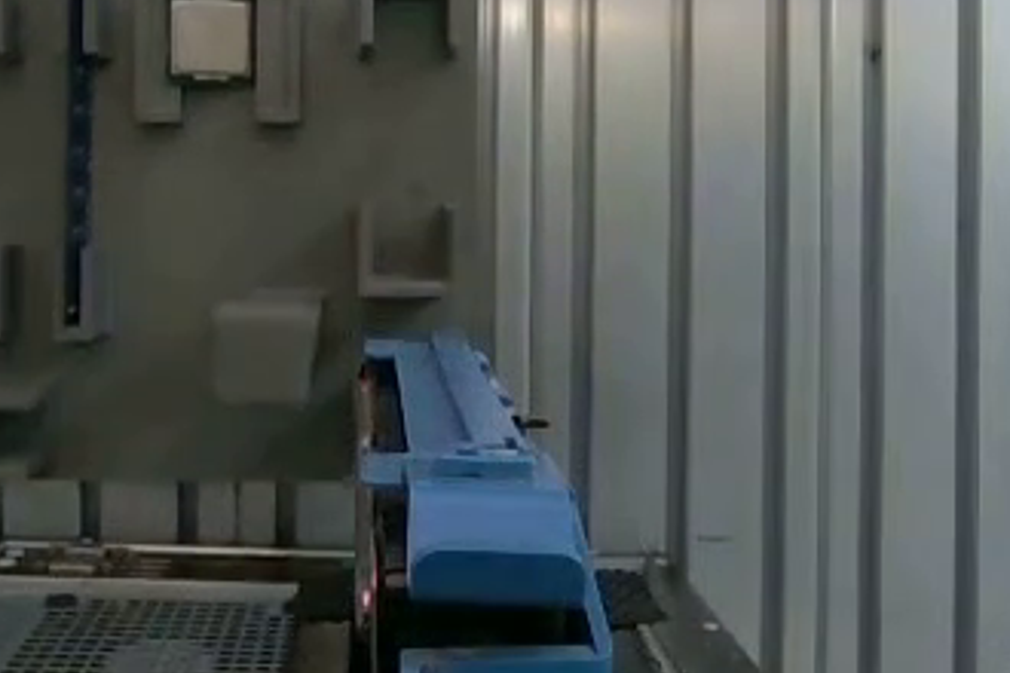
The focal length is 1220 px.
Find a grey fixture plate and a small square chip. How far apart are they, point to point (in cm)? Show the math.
Grey fixture plate: at (319, 178), depth ≈ 48.7 cm
Small square chip: at (215, 32), depth ≈ 48.0 cm
Difference in the image plane ≈ 7.1 cm
Depth difference = 48.7 − 48.0 = 0.7 cm
Total distance = √(difference in the image plane² + depth difference²) = √(7.1² + 0.7²) = 7.1 cm
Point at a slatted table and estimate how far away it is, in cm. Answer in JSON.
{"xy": [886, 114], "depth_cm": 50.2}
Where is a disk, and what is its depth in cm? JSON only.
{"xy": [469, 591], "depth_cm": 12.7}
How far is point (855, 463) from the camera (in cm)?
49.8
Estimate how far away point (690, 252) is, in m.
0.500
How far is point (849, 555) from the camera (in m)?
0.498
